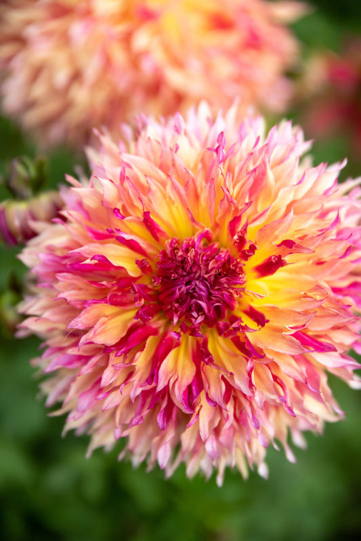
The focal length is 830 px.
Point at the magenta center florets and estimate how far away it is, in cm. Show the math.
Pixel: (198, 281)
Opposite edges: (186, 238), (210, 326)
Size in the image = √((210 - 186)² + (326 - 238)²) = 91 px
True size ≈ 3.3 cm
Distance from the camera = focal length · true size / size in the image = 830 · 3.3 / 91 = 30.1 cm
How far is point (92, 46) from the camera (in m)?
0.39
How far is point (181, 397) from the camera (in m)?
0.29
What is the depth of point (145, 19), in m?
0.39
